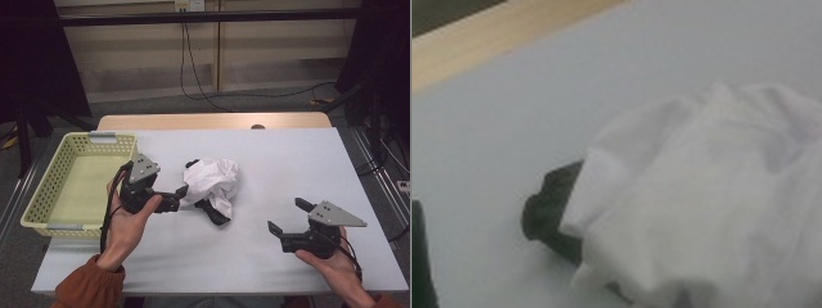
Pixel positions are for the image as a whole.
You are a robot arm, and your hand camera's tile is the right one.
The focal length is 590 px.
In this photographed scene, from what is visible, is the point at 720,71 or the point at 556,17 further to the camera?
the point at 556,17

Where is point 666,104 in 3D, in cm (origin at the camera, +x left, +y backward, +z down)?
(-2.2, -25.7, -2.1)

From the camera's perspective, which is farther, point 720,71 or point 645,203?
point 720,71

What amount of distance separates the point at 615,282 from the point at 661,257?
20 millimetres

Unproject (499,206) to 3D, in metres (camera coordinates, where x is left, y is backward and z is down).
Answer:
(0.061, -0.309, 0.028)

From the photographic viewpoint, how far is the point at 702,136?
0.688ft

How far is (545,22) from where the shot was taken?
48.4cm

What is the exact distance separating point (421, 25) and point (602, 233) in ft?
4.86

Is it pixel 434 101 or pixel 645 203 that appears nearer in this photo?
pixel 645 203

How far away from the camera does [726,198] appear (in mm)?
180

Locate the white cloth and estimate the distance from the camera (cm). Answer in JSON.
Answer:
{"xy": [734, 217], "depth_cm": 17.4}

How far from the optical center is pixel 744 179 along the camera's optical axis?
18.3 cm

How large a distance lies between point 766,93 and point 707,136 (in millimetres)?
70

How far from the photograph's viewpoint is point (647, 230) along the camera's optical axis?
183 millimetres

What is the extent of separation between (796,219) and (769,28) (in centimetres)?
27.6

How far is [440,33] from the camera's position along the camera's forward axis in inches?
18.84

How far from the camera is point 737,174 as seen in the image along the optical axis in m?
0.19

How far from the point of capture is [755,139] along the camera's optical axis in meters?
0.20
